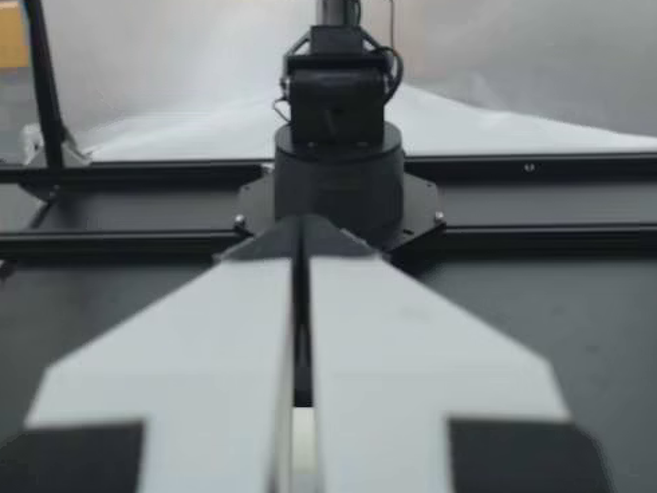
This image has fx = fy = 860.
camera to the spot at (488,178) distance pls
Report lengths in inches. Number only.
39.4

camera to the spot at (649,323) distance pls
Report lengths in inches. Number only.
28.7

camera to the spot at (514,299) distance pls
Report lengths in inches. Number only.
30.2

camera to the spot at (451,138) distance pls
Report lengths in inches. Number only.
44.0

